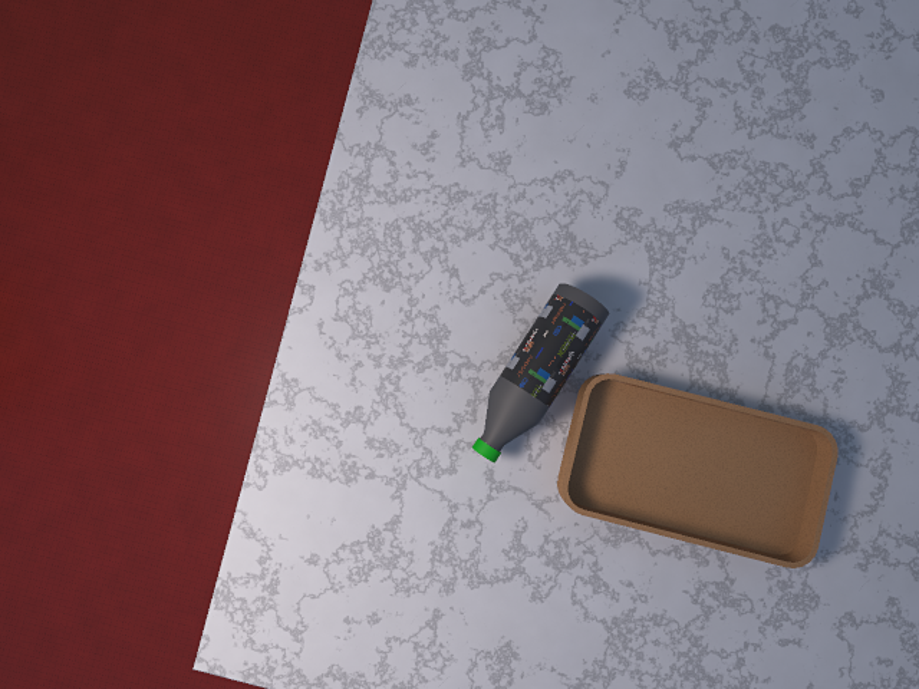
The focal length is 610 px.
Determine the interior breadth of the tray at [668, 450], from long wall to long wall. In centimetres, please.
14.4
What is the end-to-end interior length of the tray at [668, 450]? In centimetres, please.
26.8
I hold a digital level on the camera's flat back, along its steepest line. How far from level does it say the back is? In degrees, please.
4
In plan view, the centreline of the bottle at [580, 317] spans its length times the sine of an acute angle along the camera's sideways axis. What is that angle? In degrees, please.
34
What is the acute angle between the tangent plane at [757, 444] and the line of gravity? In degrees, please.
90
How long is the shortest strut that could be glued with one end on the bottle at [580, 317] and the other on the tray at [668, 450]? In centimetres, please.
2.2
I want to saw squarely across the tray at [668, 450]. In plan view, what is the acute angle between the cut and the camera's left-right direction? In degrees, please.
75
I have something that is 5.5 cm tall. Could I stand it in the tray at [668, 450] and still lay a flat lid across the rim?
no
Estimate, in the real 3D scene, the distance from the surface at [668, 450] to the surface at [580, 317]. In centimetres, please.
18.8
